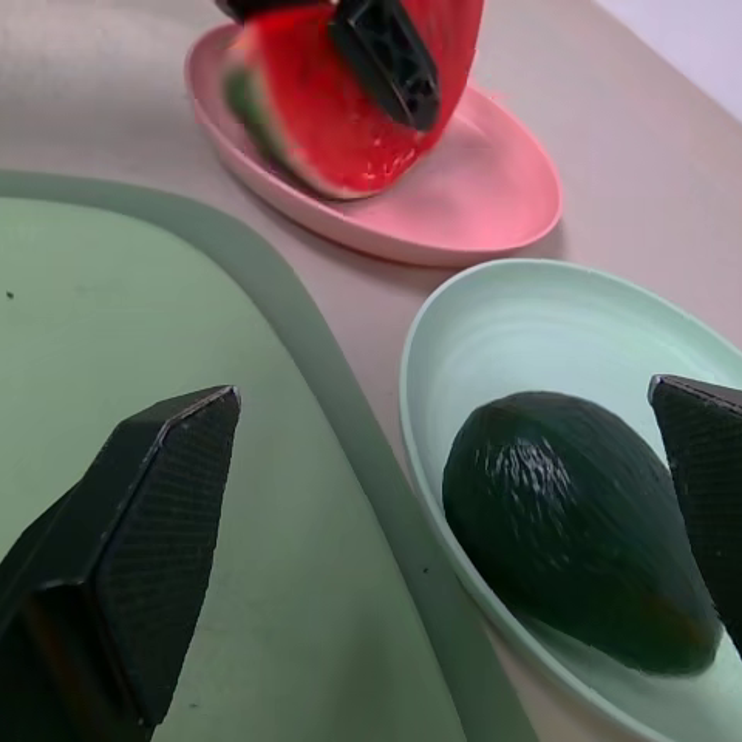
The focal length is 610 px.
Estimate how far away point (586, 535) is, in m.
0.140
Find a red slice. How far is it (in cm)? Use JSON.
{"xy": [302, 101], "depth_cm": 22.9}
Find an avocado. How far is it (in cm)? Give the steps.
Location: (563, 510)
Endpoints: (523, 393), (611, 655)
Span in the image = sqrt((611 - 523)**2 + (655 - 393)**2) = 276 px
Actual span ~ 6.9 cm
Depth = focal length * actual span / span in the image = 610 * 6.9 / 276 = 15.2 cm
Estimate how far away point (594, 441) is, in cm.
15.3
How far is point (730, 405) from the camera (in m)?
0.080
